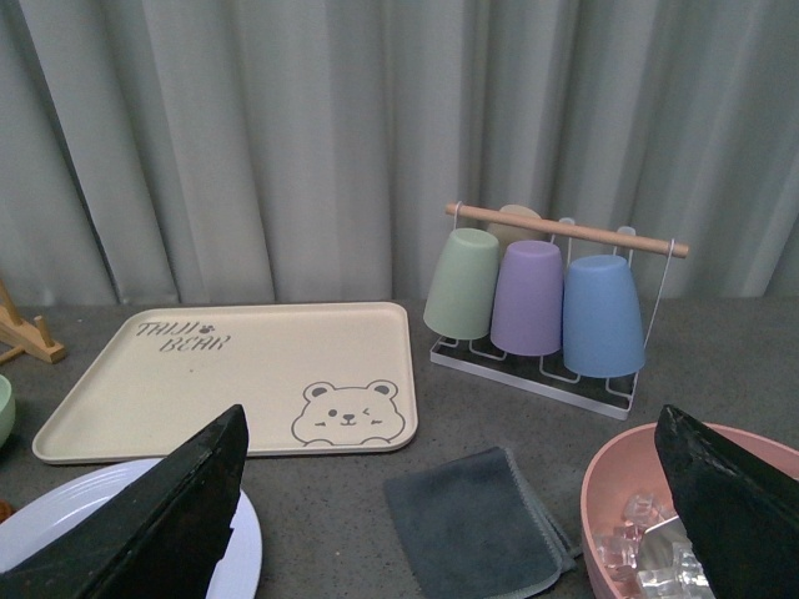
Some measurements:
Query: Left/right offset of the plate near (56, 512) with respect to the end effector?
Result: That's 291mm left.
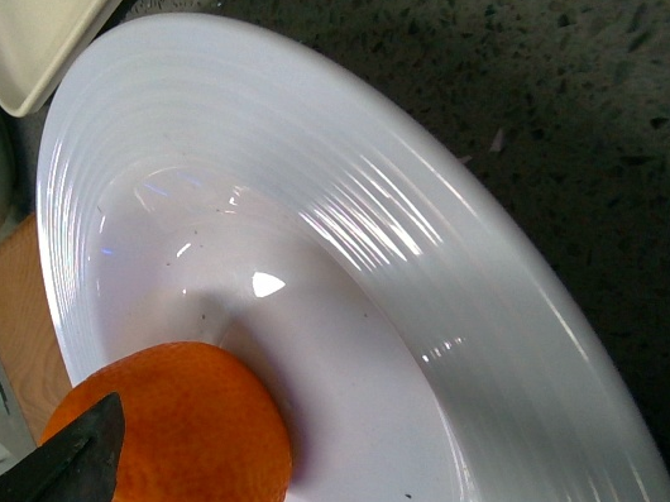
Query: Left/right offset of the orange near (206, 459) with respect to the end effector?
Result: That's 26mm left.
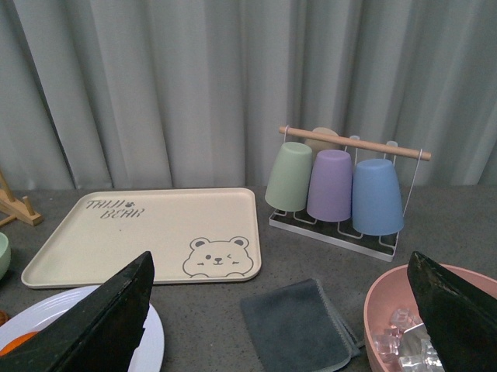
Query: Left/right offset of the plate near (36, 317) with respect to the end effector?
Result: That's 288mm left.
